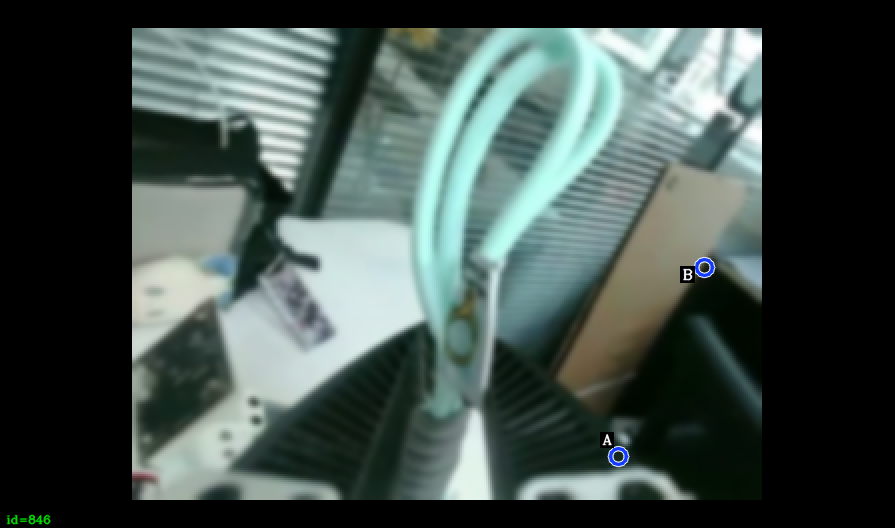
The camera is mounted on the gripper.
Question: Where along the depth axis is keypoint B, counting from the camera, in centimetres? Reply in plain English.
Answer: Roughly 132.3 cm from the viewpoint.

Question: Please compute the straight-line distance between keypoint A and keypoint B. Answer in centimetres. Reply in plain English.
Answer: About 139.3 cm.

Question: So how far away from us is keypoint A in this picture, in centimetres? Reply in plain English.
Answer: It's about 8.7 cm away.

